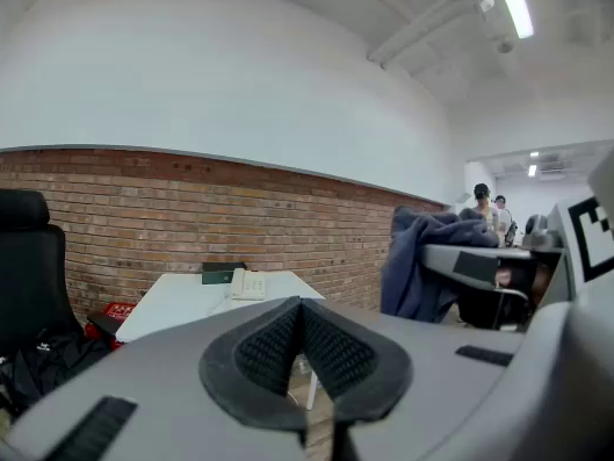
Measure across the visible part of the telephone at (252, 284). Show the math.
Actual span: about 15.8 cm
Edges: (231, 283), (265, 285)
Span in the image = sqrt((265 - 231)^2 + (285 - 283)^2) = 34 px
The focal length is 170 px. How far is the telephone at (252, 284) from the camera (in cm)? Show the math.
Depth = focal length * actual span / span in the image = 170 * 15.8 / 34 = 79.0 cm
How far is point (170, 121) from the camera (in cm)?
74.3
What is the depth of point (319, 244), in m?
1.30
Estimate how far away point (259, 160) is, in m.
0.97
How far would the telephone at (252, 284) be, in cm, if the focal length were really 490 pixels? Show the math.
Depth = focal length * actual span / span in the image = 490 * 15.8 / 34 = 227.7 cm
